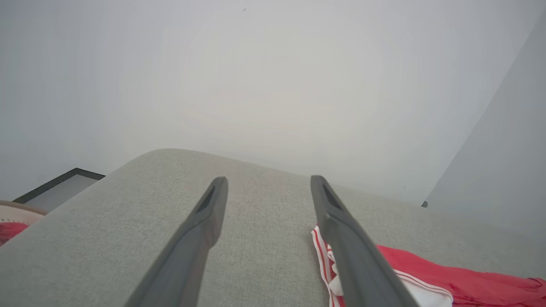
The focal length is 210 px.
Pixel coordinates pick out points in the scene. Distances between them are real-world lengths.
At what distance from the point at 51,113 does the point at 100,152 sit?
210 mm

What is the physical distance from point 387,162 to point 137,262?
0.649 metres

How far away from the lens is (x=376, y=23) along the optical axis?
472 millimetres

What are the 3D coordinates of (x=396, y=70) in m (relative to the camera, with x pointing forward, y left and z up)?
(0.516, -0.314, 0.194)

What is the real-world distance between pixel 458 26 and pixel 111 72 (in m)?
0.929

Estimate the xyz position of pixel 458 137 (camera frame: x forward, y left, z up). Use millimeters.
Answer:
(575, -530, 26)

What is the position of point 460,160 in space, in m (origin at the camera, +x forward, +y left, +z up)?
(0.596, -0.557, -0.038)

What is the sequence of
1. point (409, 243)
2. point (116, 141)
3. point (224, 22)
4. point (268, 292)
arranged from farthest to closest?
point (116, 141) > point (224, 22) > point (409, 243) > point (268, 292)

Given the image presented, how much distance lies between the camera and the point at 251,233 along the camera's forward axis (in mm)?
280

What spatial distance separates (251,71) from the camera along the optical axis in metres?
0.559

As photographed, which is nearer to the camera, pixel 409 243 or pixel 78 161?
pixel 409 243

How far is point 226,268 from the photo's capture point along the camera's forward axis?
23.4 cm

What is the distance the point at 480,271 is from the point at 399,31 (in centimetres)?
49.2

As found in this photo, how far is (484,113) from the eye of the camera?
54.1 centimetres

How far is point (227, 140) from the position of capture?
663mm

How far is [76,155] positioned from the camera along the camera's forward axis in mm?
777

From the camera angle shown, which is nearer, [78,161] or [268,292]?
[268,292]

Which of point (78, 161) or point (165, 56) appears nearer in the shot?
point (165, 56)

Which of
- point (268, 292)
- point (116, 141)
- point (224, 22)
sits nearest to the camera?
point (268, 292)

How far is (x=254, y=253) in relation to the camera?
255 mm

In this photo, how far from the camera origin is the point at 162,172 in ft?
1.221

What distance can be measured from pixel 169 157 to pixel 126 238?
0.200m

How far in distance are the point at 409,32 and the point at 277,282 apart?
0.581 metres
